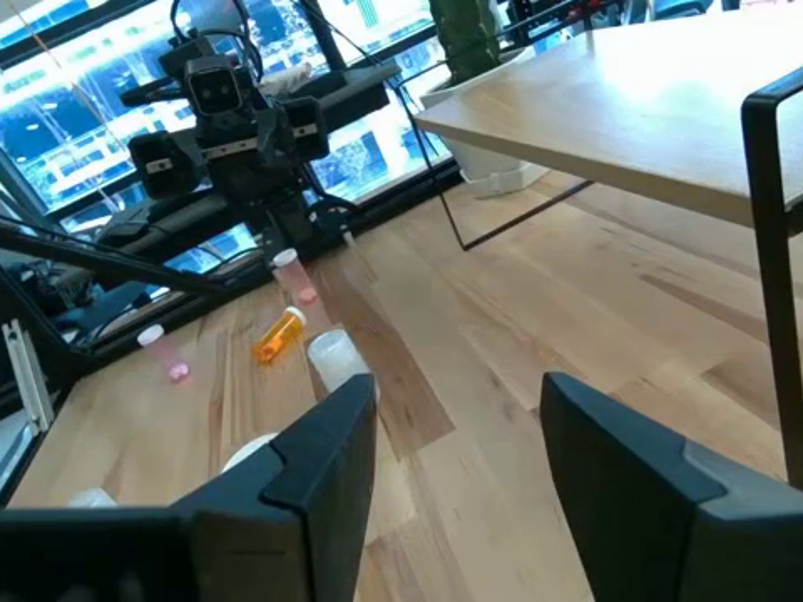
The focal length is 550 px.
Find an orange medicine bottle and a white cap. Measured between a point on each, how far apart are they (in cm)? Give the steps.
Orange medicine bottle: pixel (283, 333), depth: about 55.0 cm
White cap: pixel (149, 335), depth: about 56.4 cm
Difference in the image plane: about 14.4 cm
Depth difference = 56.4 - 55.0 = 1.4 cm
Distance = sqrt(difference in the image plane^2 + depth difference^2) = sqrt(14.4^2 + 1.4^2) = 14.5 cm
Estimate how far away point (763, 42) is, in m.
0.288
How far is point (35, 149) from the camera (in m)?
3.106
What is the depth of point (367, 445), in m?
0.090
